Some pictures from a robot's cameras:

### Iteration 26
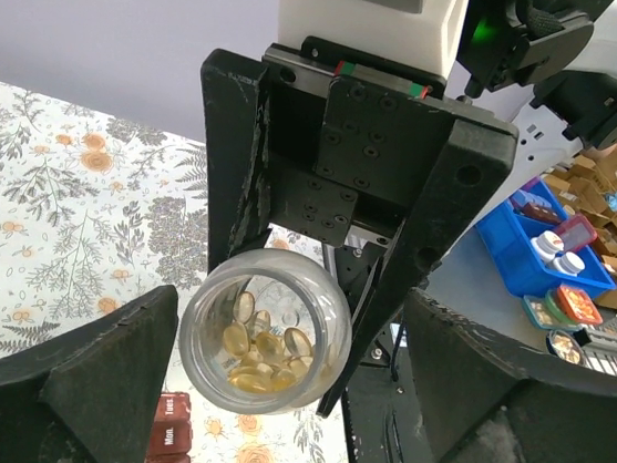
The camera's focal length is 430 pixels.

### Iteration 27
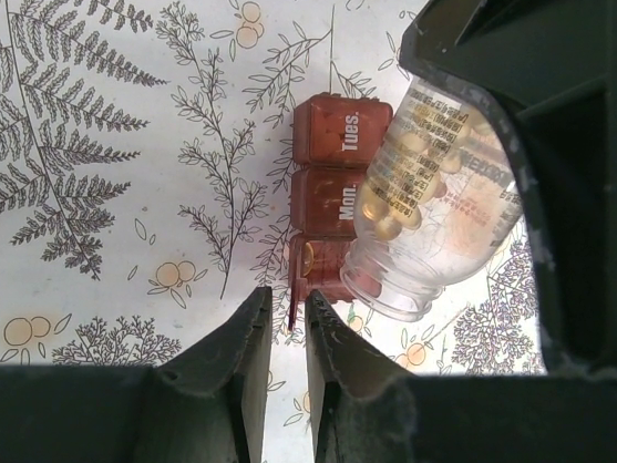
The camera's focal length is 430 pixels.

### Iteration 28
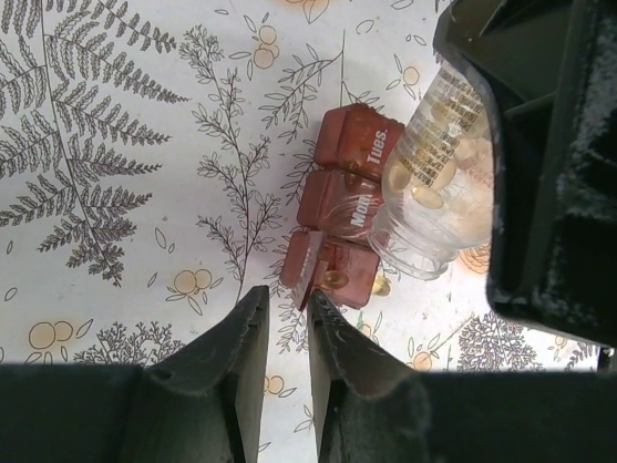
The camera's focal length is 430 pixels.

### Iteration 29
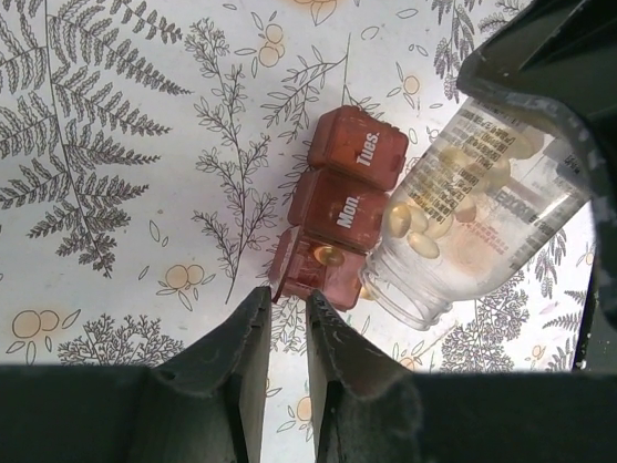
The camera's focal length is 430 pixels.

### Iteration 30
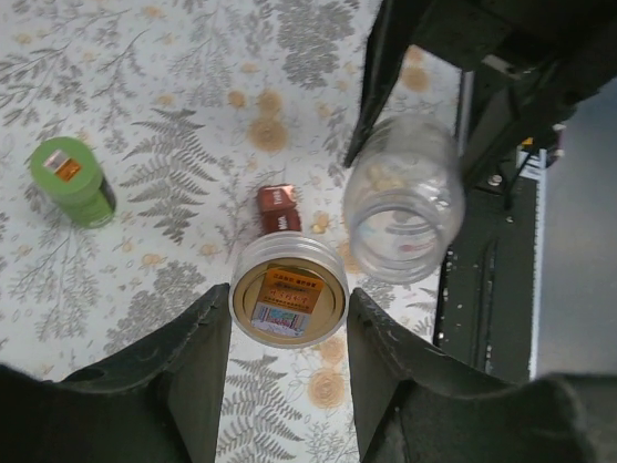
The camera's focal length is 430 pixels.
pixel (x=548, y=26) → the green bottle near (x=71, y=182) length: 32.9 cm
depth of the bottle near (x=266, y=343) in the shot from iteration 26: 13.8 cm
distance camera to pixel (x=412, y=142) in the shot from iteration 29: 22.8 cm
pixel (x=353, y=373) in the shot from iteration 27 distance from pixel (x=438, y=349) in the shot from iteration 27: 17.5 cm
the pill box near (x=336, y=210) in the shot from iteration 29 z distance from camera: 18.3 cm
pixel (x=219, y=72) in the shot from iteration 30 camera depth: 51.0 cm
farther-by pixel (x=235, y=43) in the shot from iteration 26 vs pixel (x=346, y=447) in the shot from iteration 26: 17.9 cm
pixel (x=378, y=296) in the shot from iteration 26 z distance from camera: 16.0 cm
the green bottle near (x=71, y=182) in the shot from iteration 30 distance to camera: 33.5 cm
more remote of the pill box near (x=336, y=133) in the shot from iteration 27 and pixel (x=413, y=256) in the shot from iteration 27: the pill box near (x=336, y=133) in the shot from iteration 27
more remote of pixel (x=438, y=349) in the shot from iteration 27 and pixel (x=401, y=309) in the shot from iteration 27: pixel (x=438, y=349) in the shot from iteration 27
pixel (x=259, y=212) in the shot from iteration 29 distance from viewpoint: 19.8 cm
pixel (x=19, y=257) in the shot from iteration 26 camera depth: 45.4 cm
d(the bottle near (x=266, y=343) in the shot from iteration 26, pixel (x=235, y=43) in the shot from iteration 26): 61.7 cm
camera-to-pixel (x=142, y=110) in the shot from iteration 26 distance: 71.5 cm
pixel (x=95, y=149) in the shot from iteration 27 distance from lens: 16.5 cm
